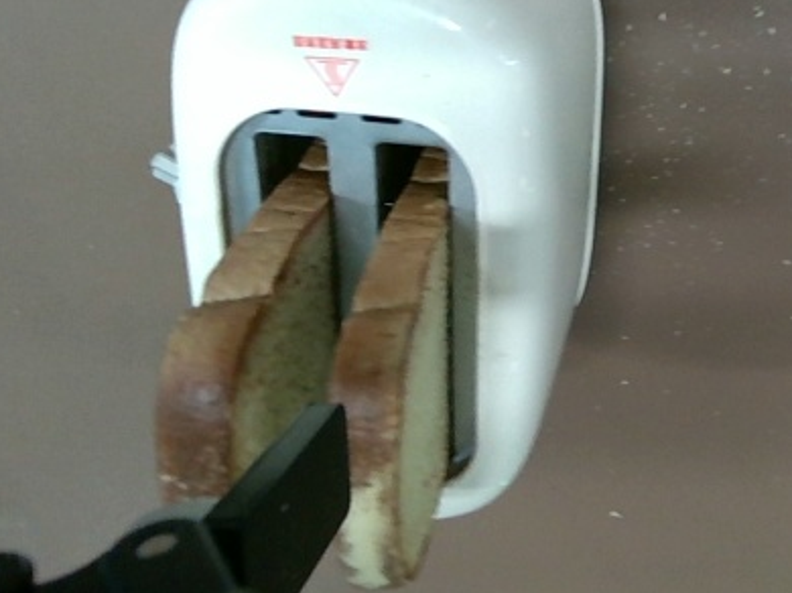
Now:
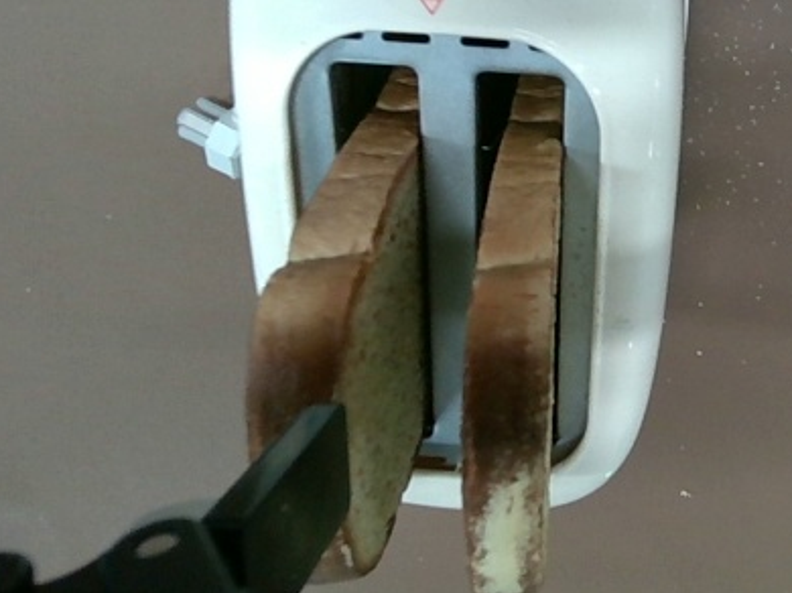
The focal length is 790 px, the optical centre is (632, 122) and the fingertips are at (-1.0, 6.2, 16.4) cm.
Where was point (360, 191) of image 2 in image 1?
[268, 244]
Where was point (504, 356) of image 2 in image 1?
[361, 384]
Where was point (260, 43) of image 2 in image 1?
[198, 116]
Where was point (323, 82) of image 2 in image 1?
[250, 148]
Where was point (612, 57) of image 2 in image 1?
[485, 133]
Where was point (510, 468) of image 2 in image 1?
[365, 476]
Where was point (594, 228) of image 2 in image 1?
[475, 275]
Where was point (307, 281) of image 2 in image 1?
[211, 319]
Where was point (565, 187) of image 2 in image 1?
[453, 240]
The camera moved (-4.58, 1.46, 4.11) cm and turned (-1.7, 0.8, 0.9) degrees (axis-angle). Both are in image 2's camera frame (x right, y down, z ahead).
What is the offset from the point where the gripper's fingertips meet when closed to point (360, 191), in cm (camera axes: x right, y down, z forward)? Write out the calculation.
Match in image 1: (268, 244)
Lens distortion: small
With the camera's turn undone = (268, 244) rotated by (1.7, -0.8, -0.9) degrees = (258, 227)
Shift in x = 258 - 360 = -102 px
Pixels from centre = 258 - 632 = -374 px
Depth = (focal length * move right - pixels from centre * move ahead) / shift = (790 * (-4.58) - (-374) * 4.11) / (-102) = (-3618.2 - (-1537.14)) / (-102) = -2081.06 / (-102) = 20.4 cm
Right of the camera = (x - centre x) * depth / focal length = (360 - 632) * 20.4 / 790 = -7.0 cm
Down from the camera = (y - centre y) * depth / focal length = (191 - 122) * 20.4 / 790 = 1.8 cm
Offset = (right, down, depth) - fingertips = (-7.0, 1.8, 20.4) - (-1.0, 6.2, 16.4) = (-6.0, -4.4, 4.0) cm
Between the fingers? no
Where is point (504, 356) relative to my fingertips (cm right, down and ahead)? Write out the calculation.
Match in image 1: (361, 384)
Lens distortion: small
With the camera's turn undone = (361, 384) rotated by (1.7, -0.8, -0.9) degrees = (355, 364)
Shift in x = 355 - 504 = -149 px
Pixels from centre = 355 - 632 = -277 px
Depth = (focal length * move right - pixels from centre * move ahead) / shift = (790 * (-4.58) - (-277) * 4.11) / (-149) = (-3618.2 - (-1138.47)) / (-149) = -2479.73 / (-149) = 16.6 cm
Right of the camera = (x - centre x) * depth / focal length = (504 - 632) * 16.6 / 790 = -2.7 cm
Down from the camera = (y - centre y) * depth / focal length = (356 - 122) * 16.6 / 790 = 4.9 cm
Offset = (right, down, depth) - fingertips = (-2.7, 4.9, 16.6) - (-1.0, 6.2, 16.4) = (-1.7, -1.3, 0.2) cm
Between the fingers? maybe
